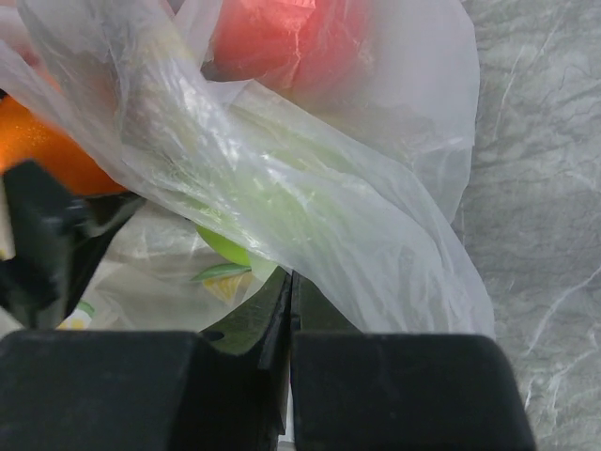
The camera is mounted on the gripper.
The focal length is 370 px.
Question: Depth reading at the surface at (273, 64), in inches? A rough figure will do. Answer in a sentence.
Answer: The depth is 8 inches.

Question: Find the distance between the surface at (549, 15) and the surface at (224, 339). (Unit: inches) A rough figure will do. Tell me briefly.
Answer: 9 inches or so.

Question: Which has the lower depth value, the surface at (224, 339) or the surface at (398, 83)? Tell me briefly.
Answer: The surface at (224, 339).

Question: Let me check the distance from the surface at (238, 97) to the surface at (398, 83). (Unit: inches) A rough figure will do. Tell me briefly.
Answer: About 3 inches, straight-line.

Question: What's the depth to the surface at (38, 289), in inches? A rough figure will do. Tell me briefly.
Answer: Estimated at 5 inches.

